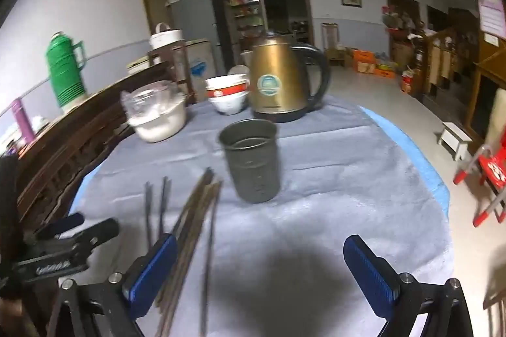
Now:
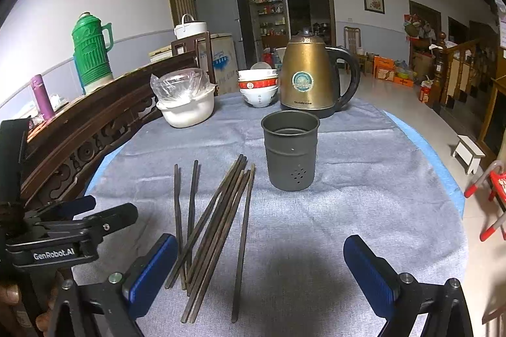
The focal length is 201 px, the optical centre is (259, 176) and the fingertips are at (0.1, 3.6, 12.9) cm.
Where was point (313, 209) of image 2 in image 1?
[279, 221]
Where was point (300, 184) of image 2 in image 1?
[264, 195]
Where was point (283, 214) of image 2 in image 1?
[247, 228]
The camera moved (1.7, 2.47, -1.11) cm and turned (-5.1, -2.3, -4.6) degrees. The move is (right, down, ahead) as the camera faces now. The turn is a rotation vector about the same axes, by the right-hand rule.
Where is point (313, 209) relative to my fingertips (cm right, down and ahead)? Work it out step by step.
In image 1: (279, 221)
Lens distortion: too large to triangulate
Estimated depth ≈ 27.1 cm
Right of the camera ≈ 7.7 cm
Down from the camera ≈ 4.7 cm
From the fingertips = (right, down, depth) − fingertips = (7.7, 4.7, 27.1) − (0.1, 3.6, 12.9) = (7.6, 1.1, 14.2) cm
Between the fingers? no
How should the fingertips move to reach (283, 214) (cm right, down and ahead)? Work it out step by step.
In image 1: (247, 228)
Lens distortion: too large to triangulate
Estimated depth ≈ 27.2 cm
Right of the camera ≈ 3.4 cm
Down from the camera ≈ 5.2 cm
From the fingertips = (right, down, depth) − fingertips = (3.4, 5.2, 27.2) − (0.1, 3.6, 12.9) = (3.3, 1.6, 14.3) cm
Between the fingers? no
